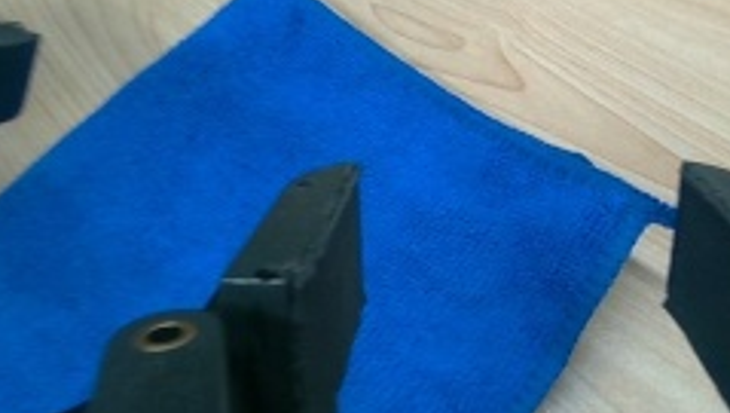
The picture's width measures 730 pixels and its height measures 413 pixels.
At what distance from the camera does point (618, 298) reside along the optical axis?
157 millimetres

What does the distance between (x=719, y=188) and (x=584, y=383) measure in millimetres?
83

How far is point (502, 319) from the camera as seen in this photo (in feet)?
0.508

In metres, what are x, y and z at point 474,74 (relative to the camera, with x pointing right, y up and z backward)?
(0.034, 0.040, -0.198)

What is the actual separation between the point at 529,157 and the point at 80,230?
122 mm

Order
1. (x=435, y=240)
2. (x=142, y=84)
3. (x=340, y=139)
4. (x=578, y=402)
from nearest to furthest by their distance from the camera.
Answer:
(x=578, y=402)
(x=435, y=240)
(x=340, y=139)
(x=142, y=84)

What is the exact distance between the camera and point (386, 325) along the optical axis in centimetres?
16.1

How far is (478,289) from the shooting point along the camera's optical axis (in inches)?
6.29

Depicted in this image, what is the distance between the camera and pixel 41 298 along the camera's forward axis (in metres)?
0.186

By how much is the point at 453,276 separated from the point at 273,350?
0.310 feet

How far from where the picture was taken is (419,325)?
0.159 m

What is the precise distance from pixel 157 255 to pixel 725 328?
14.6cm

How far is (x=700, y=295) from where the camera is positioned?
82 millimetres

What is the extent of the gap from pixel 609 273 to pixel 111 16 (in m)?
0.190

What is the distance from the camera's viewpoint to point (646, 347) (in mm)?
150

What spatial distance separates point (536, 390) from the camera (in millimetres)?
146

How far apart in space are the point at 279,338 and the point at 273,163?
12.1 cm

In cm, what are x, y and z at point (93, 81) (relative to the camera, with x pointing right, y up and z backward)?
(-8.7, 4.1, -22.8)

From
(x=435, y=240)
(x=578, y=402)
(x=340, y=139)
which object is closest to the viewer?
(x=578, y=402)

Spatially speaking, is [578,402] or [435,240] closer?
[578,402]

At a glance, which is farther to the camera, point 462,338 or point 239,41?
point 239,41

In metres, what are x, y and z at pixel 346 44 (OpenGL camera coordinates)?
(-0.005, 0.049, -0.200)

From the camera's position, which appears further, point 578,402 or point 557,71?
point 557,71
